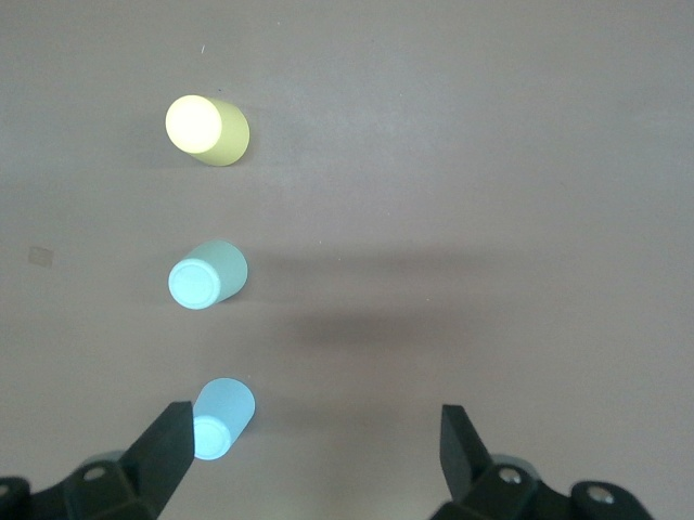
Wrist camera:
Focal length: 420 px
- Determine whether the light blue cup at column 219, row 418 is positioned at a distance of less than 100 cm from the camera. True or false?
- true
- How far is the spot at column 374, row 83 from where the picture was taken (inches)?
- 19.2 in
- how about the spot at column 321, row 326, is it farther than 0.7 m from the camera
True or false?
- false
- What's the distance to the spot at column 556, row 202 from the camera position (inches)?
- 20.1 in
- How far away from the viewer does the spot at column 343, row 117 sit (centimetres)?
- 49.5 cm
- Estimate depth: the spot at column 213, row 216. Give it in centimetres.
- 51.7 cm
